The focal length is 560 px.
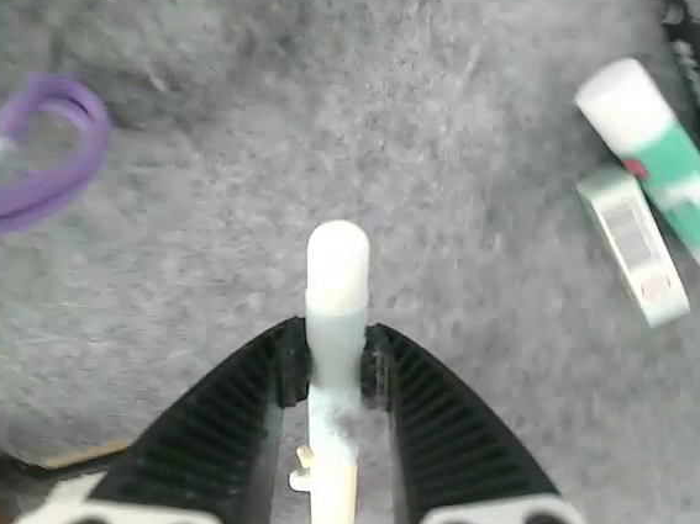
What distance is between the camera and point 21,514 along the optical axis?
27.8cm

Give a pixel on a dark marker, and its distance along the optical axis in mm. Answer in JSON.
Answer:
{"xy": [698, 40], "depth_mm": 160}

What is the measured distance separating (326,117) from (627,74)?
0.094 meters

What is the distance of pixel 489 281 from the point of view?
0.213m

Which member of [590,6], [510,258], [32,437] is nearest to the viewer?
[590,6]

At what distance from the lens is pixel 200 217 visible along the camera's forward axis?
0.208m

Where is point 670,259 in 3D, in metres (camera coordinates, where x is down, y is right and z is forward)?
(-0.001, 0.121, 0.204)

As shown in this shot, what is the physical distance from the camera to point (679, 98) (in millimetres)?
177

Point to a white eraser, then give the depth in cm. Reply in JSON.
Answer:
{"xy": [636, 243], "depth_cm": 18.5}

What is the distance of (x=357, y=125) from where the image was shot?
0.617ft

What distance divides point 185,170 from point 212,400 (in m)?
0.118

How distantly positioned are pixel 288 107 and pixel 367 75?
0.029m

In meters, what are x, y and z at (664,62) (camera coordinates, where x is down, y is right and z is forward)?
(-0.064, 0.100, 0.172)

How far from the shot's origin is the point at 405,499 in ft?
0.279

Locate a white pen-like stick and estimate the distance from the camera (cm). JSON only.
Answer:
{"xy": [337, 279], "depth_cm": 11.6}

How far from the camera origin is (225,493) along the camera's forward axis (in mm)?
83

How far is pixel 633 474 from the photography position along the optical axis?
0.255 m

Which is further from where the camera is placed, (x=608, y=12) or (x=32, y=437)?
(x=32, y=437)

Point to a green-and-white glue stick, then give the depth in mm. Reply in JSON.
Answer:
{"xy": [673, 175], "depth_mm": 171}

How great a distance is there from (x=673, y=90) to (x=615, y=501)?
193 millimetres

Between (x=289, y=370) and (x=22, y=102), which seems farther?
(x=22, y=102)
